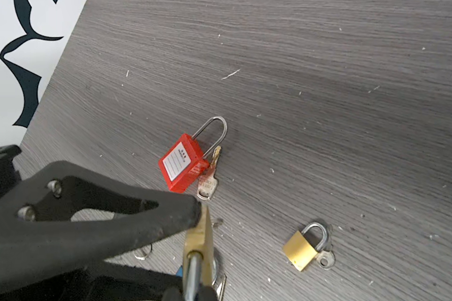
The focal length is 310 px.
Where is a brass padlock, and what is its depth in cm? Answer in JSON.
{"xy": [298, 250], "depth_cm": 23.8}
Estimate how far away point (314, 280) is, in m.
0.234
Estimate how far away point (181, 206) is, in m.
0.123
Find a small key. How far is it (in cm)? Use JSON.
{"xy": [207, 182], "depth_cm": 31.7}
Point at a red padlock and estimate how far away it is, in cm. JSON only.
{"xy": [183, 162], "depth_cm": 32.3}
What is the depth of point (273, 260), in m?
0.257
